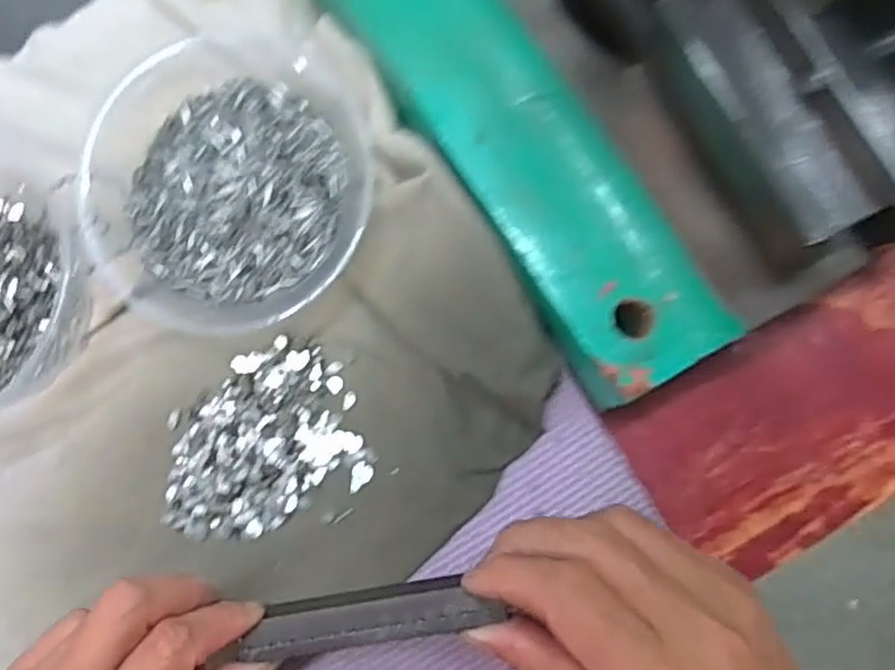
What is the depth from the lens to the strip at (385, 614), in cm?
25.4
